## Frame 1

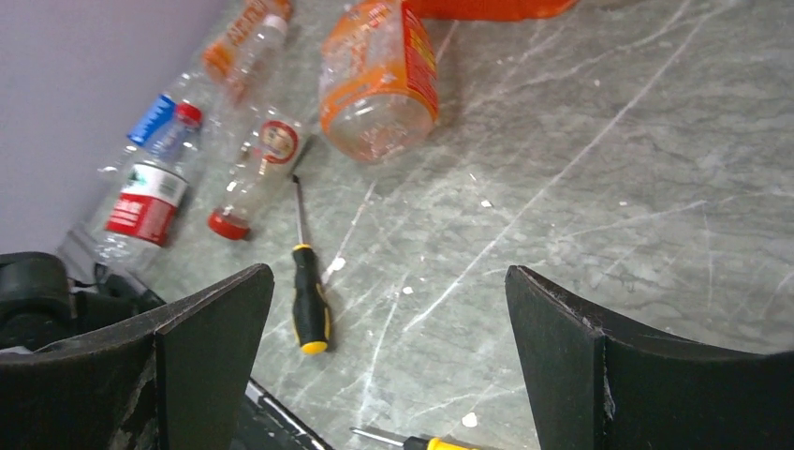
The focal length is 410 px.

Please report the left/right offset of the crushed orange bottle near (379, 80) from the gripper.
left 1.5 cm
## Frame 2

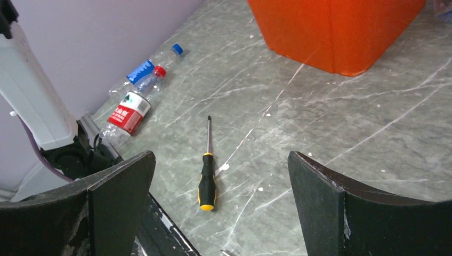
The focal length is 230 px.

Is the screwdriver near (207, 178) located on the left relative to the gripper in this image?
yes
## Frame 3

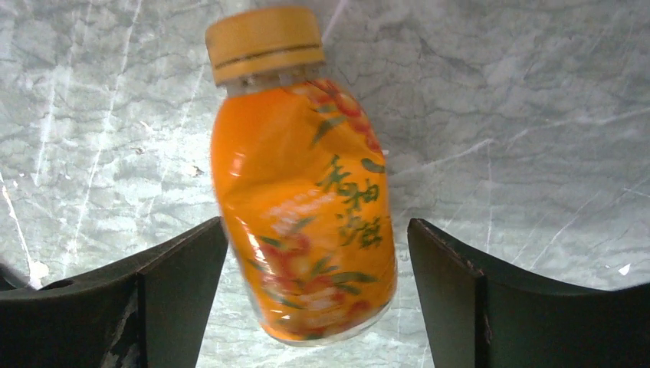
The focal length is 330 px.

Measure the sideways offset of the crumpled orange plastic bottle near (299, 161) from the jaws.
left 0.4 cm
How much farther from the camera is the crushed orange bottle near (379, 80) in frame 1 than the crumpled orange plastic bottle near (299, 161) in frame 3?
22.3 cm
